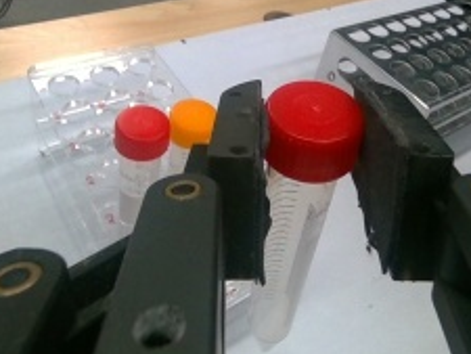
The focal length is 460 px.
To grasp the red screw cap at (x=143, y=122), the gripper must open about 1.9 cm.
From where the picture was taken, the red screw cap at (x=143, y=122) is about 17.2 cm away.
